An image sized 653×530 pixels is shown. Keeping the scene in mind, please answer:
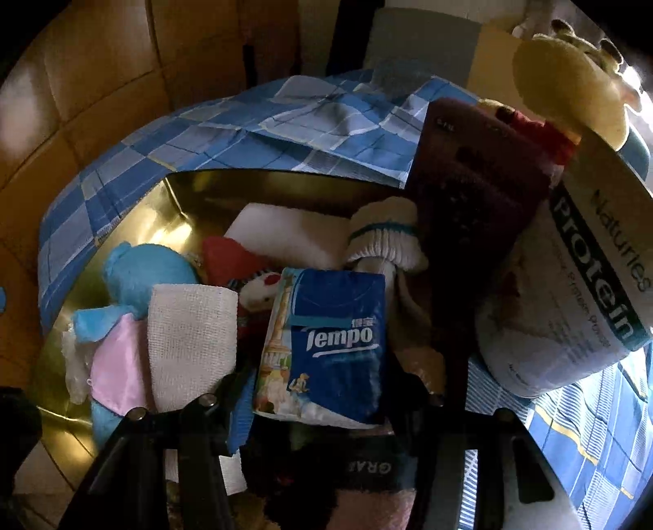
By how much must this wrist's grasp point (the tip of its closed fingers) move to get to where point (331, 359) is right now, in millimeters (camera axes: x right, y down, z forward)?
(3, -7, -32)

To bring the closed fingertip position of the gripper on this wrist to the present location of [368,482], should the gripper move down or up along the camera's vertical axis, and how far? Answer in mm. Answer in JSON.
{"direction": "down", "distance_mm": 43}

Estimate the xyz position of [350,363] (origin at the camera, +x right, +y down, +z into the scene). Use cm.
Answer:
(1.2, 3.1, 9.6)

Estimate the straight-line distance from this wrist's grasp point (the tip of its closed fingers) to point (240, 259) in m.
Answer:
0.08

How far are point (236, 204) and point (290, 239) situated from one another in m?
0.09

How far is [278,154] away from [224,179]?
0.394ft

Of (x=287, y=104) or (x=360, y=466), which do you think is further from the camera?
(x=287, y=104)

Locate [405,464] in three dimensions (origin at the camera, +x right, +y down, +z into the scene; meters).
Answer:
(0.034, 0.072, 0.078)

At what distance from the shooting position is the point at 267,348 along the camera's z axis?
0.339ft

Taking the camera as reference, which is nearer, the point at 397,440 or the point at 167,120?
the point at 397,440

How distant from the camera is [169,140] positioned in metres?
0.39

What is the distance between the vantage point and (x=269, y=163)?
28.9 cm

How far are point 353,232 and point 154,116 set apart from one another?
918 millimetres

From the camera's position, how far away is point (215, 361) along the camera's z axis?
99 mm

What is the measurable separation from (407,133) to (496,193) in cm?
28.0

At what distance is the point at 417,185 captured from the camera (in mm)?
191

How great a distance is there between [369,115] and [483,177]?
325 millimetres

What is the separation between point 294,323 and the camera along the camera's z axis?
0.352ft

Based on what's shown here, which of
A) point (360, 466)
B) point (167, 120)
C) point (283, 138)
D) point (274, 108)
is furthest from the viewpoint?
point (167, 120)

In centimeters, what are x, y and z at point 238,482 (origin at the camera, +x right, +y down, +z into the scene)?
(-3.8, 9.2, 8.5)

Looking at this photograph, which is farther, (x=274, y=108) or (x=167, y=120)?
(x=167, y=120)

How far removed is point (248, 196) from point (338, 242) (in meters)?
0.10

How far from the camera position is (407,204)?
0.16 m

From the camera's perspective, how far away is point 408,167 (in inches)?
10.55

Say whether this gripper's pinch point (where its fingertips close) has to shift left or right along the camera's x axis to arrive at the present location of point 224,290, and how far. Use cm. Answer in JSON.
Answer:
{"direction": "left", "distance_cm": 4.7}

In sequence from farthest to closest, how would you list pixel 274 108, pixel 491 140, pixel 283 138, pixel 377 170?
pixel 274 108, pixel 283 138, pixel 377 170, pixel 491 140

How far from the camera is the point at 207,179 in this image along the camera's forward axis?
214mm
